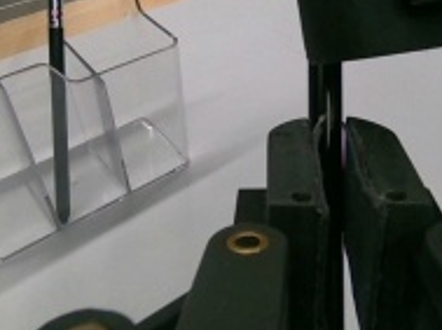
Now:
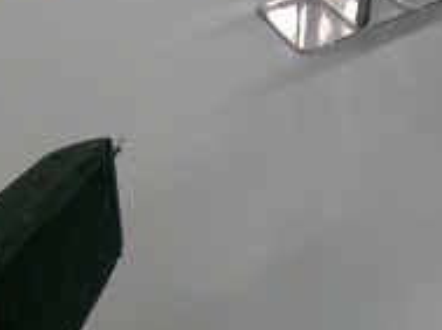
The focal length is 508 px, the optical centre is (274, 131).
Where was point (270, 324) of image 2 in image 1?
out of view
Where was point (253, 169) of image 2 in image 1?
out of view
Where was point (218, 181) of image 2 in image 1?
out of view
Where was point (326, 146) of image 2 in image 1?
out of view
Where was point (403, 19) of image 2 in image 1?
[121, 203]
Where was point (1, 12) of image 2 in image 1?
out of view
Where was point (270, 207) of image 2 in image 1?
out of view
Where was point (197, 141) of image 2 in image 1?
out of view
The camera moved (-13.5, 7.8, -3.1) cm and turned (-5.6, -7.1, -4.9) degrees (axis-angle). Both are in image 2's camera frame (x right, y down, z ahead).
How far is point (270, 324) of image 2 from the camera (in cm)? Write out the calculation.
Same point in image 1: out of view, so can't triangulate
Estimated depth ~ 19.2 cm
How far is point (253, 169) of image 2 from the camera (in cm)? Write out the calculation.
Same point in image 1: out of view, so can't triangulate
Estimated depth ~ 24.2 cm
